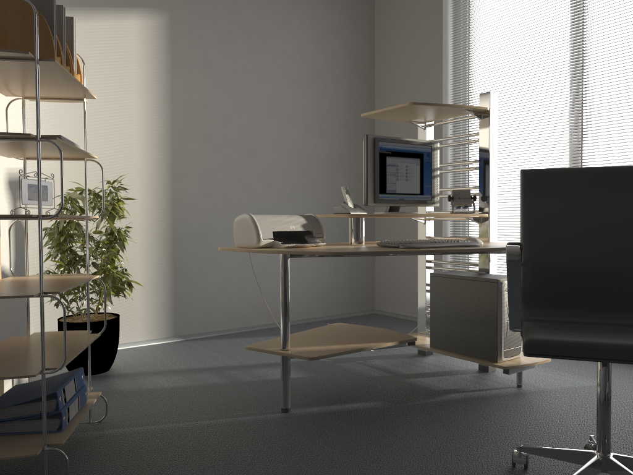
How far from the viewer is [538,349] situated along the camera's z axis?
1.49m

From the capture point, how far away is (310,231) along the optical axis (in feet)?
9.26

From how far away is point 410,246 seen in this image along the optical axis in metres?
2.40

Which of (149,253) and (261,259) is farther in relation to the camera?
(261,259)

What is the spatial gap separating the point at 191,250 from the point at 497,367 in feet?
7.50

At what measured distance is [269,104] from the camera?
4369 mm

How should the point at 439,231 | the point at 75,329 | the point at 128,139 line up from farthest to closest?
the point at 439,231
the point at 128,139
the point at 75,329

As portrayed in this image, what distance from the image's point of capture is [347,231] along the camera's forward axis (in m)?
4.87

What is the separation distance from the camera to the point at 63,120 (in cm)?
347

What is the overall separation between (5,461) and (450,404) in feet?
6.00

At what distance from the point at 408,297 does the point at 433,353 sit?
4.17 feet

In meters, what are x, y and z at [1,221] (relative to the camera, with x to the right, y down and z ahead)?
(-1.35, -0.07, 2.36)

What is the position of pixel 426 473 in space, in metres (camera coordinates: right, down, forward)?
(0.37, 0.80, 1.86)

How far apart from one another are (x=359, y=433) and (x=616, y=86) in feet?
9.11

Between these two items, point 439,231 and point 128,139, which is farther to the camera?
point 439,231

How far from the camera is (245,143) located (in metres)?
4.25

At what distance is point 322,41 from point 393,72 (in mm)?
681

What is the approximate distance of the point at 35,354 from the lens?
1.96 m

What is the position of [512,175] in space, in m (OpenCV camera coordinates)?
(1.47, -0.47, 4.10)

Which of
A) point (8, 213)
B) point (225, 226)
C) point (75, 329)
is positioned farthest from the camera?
point (225, 226)

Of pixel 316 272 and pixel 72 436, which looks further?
pixel 316 272

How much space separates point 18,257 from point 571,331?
2.33m

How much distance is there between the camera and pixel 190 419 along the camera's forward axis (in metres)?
2.38
